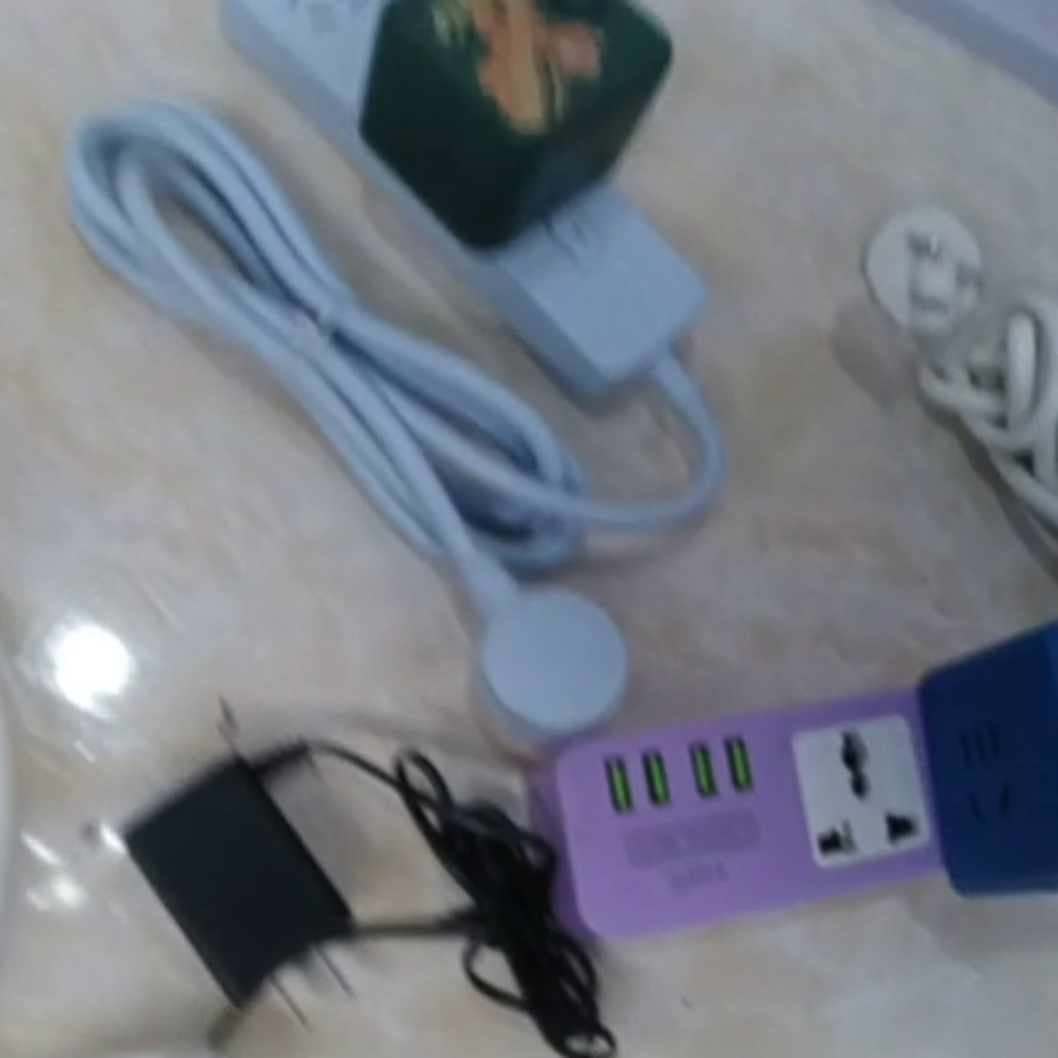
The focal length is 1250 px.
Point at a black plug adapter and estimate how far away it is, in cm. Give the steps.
Position in the image: (236, 875)
Edge pixels: (201, 776), (316, 947)
Span in pixels = sqrt((316 - 201)**2 + (947 - 776)**2) = 206 px
Actual span ~ 4.7 cm
Distance = focal length * actual span / span in pixels = 1250 * 4.7 / 206 = 28.5 cm
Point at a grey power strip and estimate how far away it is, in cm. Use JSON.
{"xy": [595, 290], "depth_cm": 33.0}
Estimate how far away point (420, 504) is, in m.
0.315
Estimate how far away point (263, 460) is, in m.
0.336
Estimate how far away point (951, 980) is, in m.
0.321
